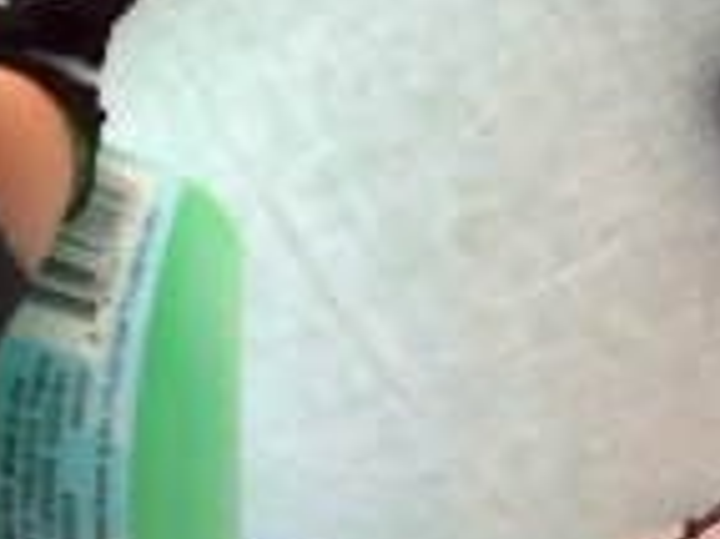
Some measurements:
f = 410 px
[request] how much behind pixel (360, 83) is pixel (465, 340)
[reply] 0.026 metres
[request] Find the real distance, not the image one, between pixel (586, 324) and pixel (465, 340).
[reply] 0.047 metres
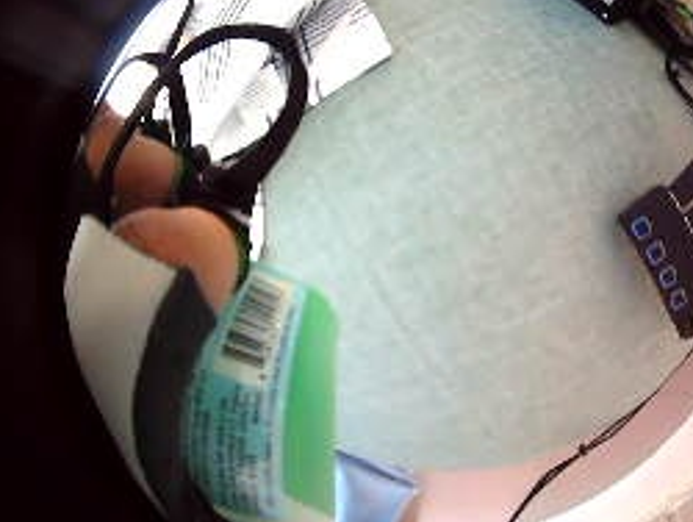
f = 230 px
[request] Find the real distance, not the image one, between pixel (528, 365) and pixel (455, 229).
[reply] 0.116 metres
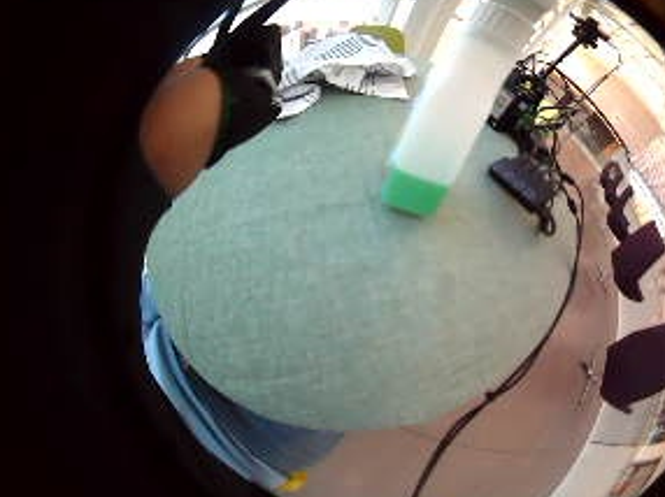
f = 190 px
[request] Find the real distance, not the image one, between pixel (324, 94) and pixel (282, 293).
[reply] 0.304 metres
